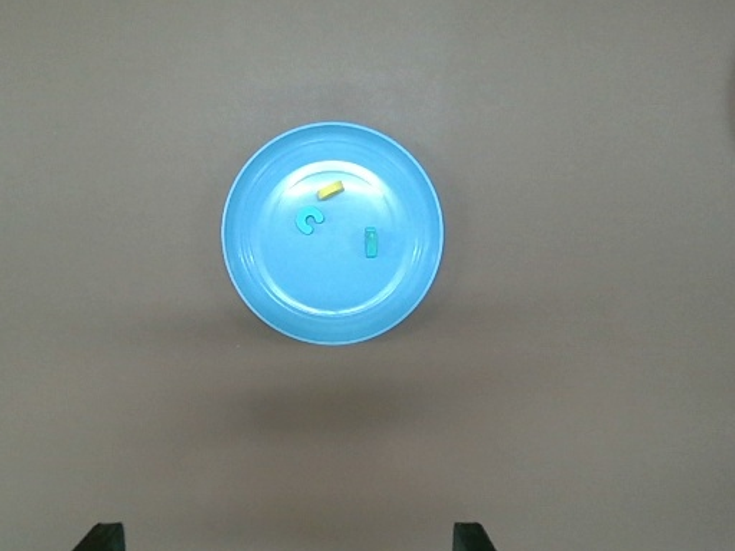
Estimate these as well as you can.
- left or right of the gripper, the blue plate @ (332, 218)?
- right
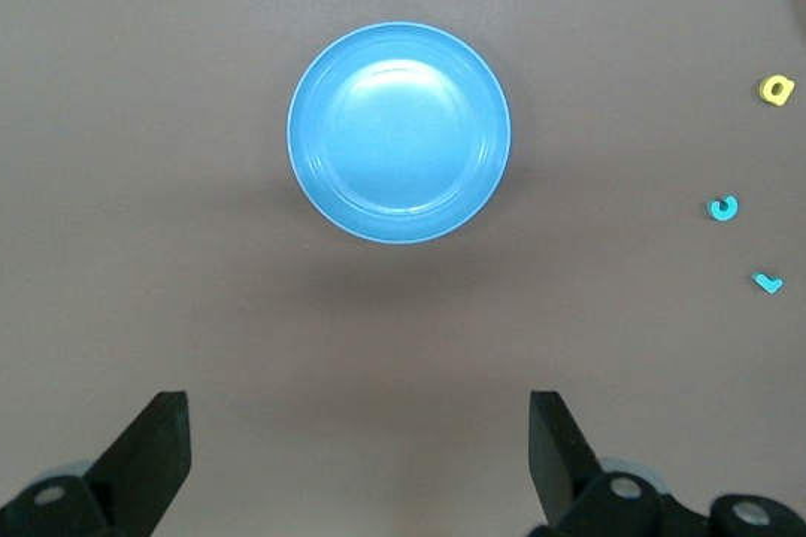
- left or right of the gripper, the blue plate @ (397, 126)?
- right
